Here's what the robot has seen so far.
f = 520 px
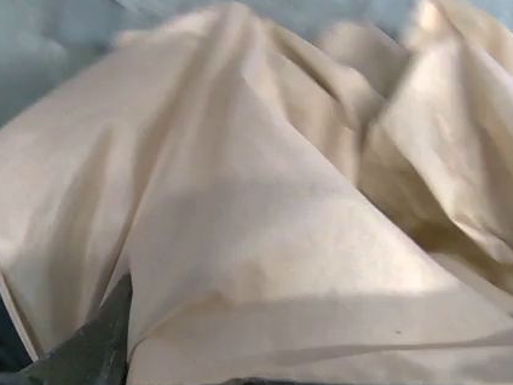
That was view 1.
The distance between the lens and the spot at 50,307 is 14.4 cm.
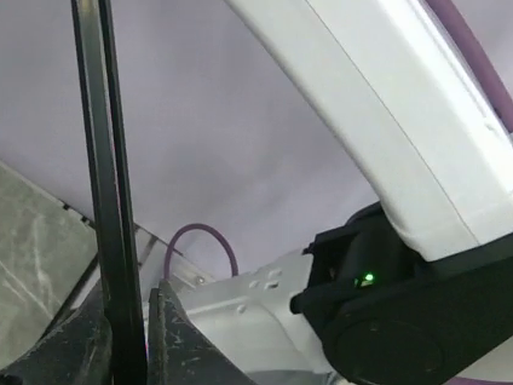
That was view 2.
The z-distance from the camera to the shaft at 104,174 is 9.9 cm.
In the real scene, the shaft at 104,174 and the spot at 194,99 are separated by 50.0 cm, point to point.
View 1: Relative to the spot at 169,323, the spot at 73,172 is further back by 5.6 cm.
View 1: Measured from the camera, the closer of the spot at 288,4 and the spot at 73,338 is the spot at 73,338.
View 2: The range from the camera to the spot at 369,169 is 23.6 cm.
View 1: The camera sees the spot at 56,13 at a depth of 19.9 cm.
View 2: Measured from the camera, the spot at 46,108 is 61.9 cm away.
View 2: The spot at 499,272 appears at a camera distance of 23.1 cm.
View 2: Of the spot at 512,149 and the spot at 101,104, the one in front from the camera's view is the spot at 101,104.
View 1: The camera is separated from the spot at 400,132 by 22.5 cm.
